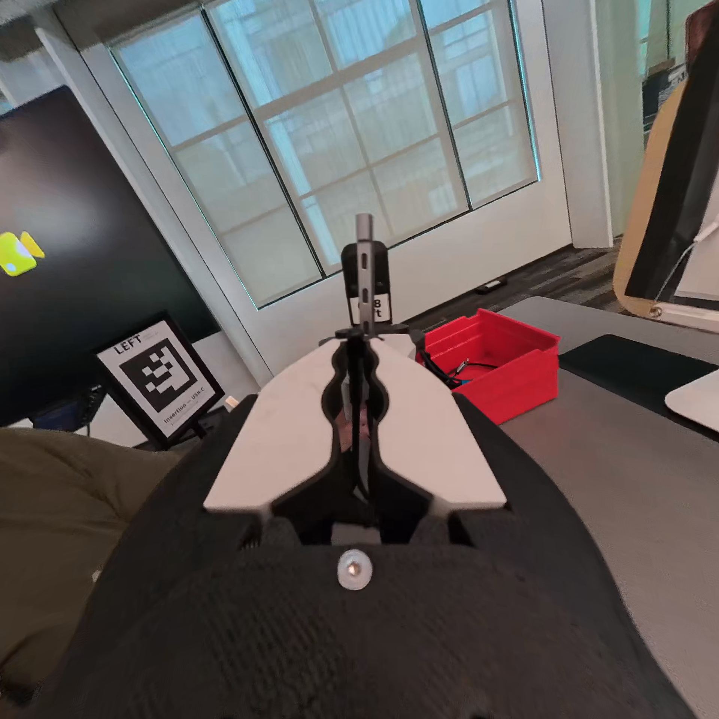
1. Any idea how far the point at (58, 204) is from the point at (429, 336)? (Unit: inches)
59.2 in
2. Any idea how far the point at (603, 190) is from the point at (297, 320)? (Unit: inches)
114.9 in
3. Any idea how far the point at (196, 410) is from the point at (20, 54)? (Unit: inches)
107.6 in
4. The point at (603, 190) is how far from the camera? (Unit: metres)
2.594 m
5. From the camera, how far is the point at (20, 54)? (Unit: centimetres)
184.1 cm
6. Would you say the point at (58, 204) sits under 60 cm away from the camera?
no
